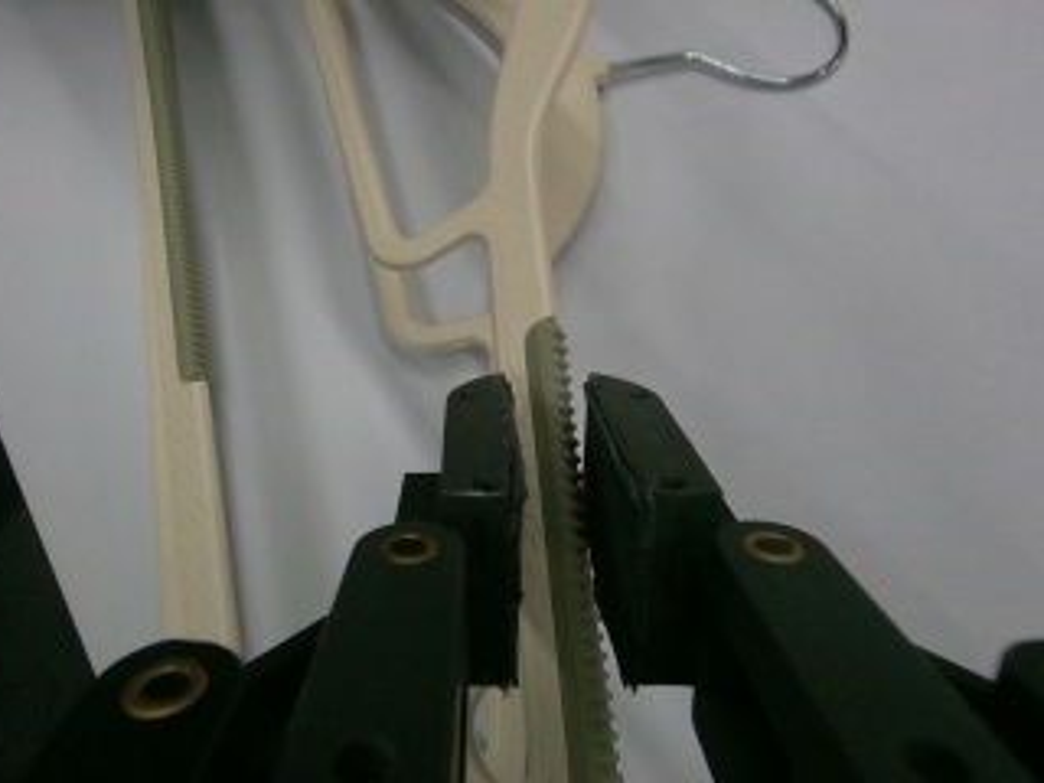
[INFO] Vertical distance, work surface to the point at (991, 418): 0.0 cm
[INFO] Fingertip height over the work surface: 4.8 cm
